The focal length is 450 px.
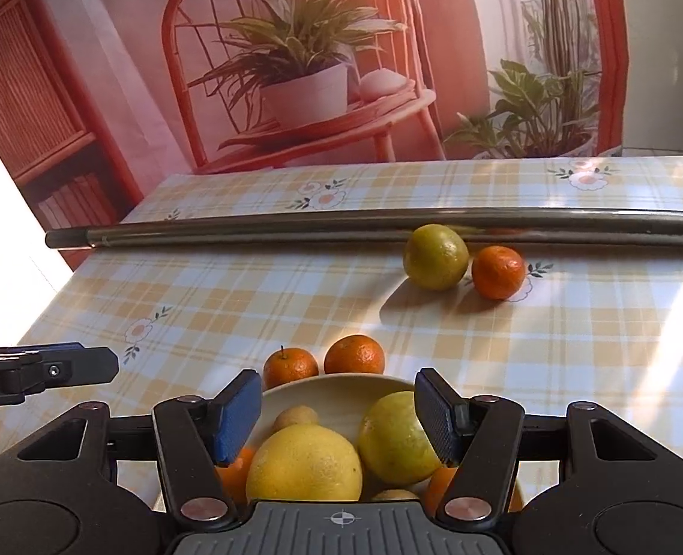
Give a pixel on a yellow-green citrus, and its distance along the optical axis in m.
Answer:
(436,257), 0.302 m

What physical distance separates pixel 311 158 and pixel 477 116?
1.069 feet

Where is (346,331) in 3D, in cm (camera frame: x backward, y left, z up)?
(-32.0, -0.3, -3.9)

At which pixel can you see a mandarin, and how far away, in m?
(499, 272), 0.286 m

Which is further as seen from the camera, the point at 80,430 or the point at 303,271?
the point at 303,271

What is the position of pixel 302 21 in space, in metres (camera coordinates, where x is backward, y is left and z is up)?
(-0.594, 0.059, 0.384)

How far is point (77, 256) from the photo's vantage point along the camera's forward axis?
0.665m

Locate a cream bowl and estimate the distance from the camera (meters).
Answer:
(340,391), 0.255 meters

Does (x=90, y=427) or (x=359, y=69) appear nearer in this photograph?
(x=90, y=427)

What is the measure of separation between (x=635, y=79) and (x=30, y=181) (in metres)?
1.511

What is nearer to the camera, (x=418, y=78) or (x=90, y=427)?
(x=90, y=427)

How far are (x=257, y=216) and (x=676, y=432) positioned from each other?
38.3 centimetres

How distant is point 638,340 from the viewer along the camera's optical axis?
9.47 inches

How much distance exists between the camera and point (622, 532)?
0.044m

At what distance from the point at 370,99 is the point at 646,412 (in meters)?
0.628

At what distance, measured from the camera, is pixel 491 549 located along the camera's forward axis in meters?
0.046

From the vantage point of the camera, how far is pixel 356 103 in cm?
69.5

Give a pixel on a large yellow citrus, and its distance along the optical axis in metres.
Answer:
(304, 466), 0.188 metres

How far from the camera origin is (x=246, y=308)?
36.8 centimetres

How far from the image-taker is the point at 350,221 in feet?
1.239

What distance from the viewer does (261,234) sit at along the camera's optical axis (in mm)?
415
